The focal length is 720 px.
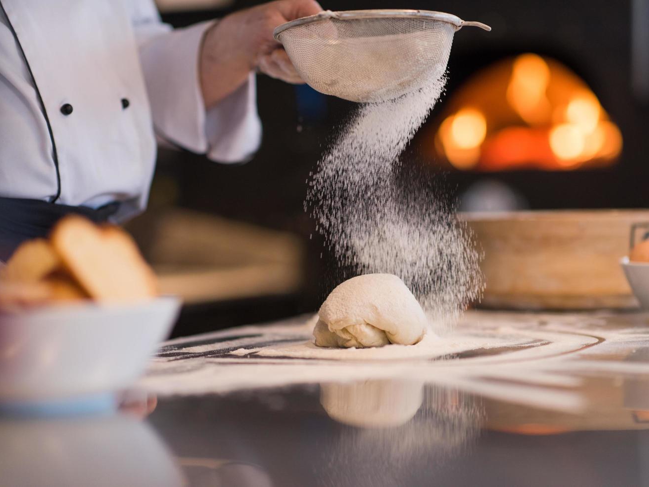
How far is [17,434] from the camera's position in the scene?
18.3 inches

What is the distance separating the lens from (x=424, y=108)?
3.32 ft

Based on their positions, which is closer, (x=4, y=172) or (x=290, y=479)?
(x=290, y=479)

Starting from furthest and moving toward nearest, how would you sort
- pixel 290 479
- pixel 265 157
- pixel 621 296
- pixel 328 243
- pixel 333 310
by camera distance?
pixel 265 157
pixel 621 296
pixel 328 243
pixel 333 310
pixel 290 479

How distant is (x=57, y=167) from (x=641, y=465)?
93 cm

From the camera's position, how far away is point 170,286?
9.95 feet

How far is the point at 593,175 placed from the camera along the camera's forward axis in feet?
10.3

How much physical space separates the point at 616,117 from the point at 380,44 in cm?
256

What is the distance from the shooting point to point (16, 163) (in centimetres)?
106

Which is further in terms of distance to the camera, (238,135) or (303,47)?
(238,135)

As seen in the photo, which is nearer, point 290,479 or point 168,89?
point 290,479

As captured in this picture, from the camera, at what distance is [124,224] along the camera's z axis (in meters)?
3.44

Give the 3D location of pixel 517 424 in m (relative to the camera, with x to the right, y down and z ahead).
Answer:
(0.13, 0.12, 0.49)

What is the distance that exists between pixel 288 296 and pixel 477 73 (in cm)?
140

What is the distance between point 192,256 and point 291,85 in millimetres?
1005

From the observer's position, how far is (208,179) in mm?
3832

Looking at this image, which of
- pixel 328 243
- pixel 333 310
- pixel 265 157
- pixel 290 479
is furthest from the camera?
pixel 265 157

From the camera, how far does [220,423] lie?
1.67 feet

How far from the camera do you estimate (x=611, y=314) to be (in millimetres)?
1241

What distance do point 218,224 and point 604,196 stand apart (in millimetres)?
1874

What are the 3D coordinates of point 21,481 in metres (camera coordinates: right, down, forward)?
(-0.17, 0.13, 0.41)

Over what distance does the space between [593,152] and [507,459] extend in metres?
3.08

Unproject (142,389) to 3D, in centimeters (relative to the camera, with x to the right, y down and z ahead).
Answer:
(-15, 12, 61)
